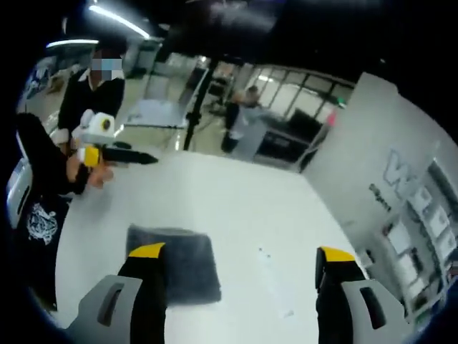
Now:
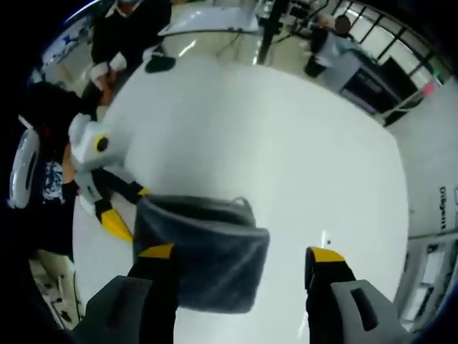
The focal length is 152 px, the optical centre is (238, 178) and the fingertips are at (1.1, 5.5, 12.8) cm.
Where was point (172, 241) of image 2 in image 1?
[161, 242]
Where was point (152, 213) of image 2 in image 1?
[139, 228]
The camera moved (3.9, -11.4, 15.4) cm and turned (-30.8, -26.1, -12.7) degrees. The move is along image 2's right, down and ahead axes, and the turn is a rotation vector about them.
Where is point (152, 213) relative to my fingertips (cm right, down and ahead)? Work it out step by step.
Same point in image 1: (139, 228)
Lens distortion: too large to triangulate
Estimated depth ≈ 15.9 cm
Right of the camera ≈ -10.5 cm
Down from the camera ≈ 4.2 cm
Offset = (right, down, depth) - fingertips = (-10.5, 4.2, 15.9) - (1.1, 5.5, 12.8) = (-11.6, -1.3, 3.1) cm
Between the fingers? no
